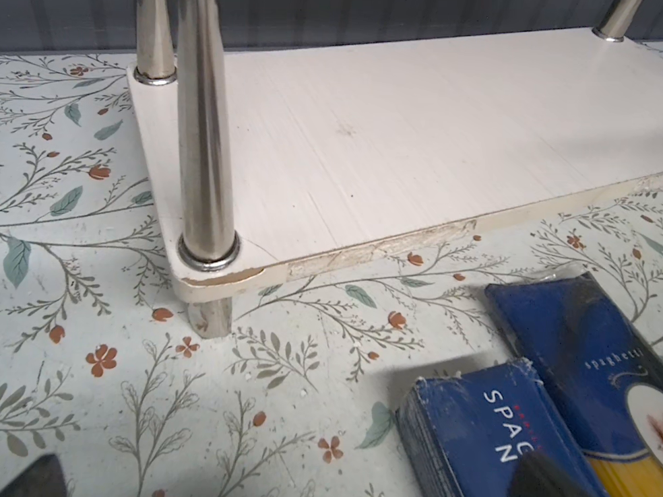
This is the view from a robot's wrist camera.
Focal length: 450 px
camera to pixel column 453, row 306 distance pls
1) 151 mm
2) 311 mm
2

What is the depth value of pixel column 537, row 163?
1) 543 mm
2) 183 mm
3) 315 mm
4) 106 mm
3

How far away from the viewer does pixel column 73, row 286 sit?
1) 63 mm
2) 128 mm
3) 31 mm
4) 263 mm
4

